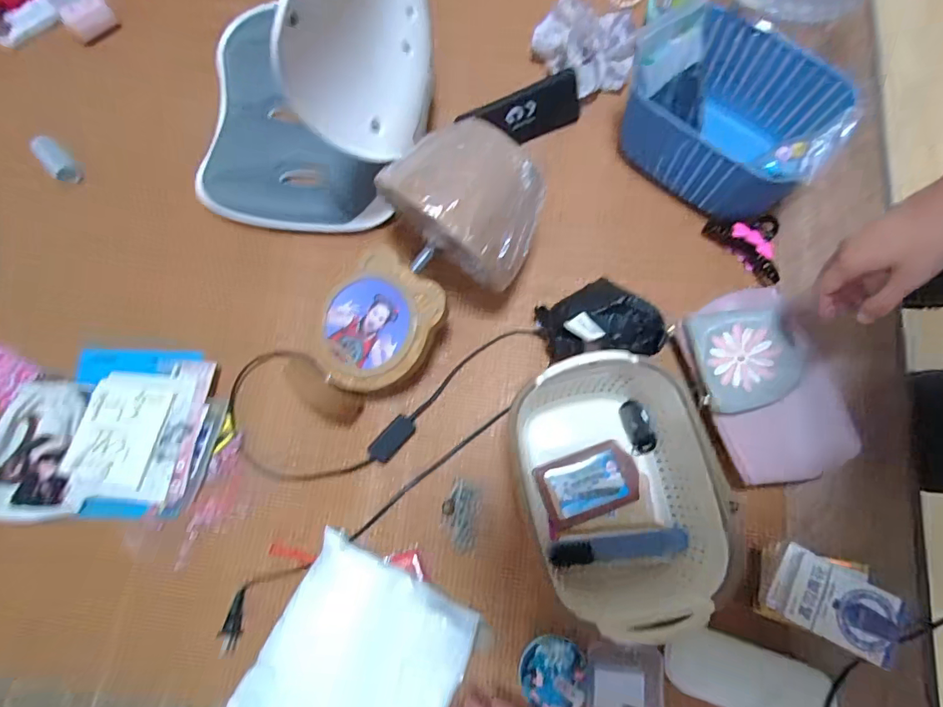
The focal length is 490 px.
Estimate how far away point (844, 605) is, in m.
0.422
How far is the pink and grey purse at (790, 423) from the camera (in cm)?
53.1
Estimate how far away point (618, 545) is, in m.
0.492
